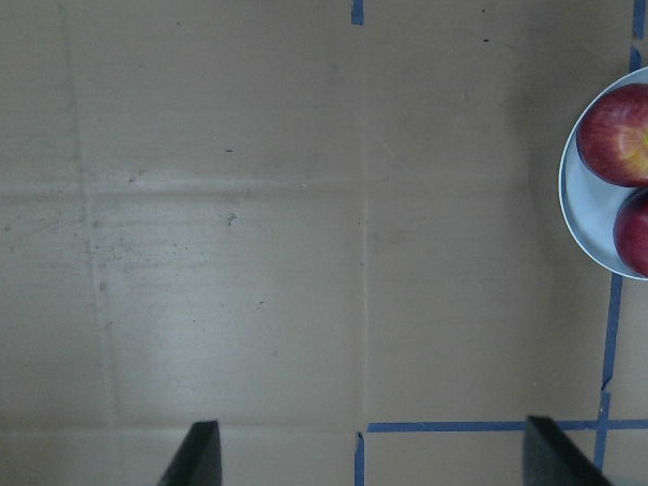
Input: If the plate seen at (590, 200) were shoved to the left across the picture, would it head toward the middle or the edge?
Output: The middle.
Input: Laying a cloth over one half of the frame, left or right, which half leaves the apple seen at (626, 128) covered?
Output: Right.
Input: After spinning the image half a turn, is the apple on the left-hand side?
Output: Yes.
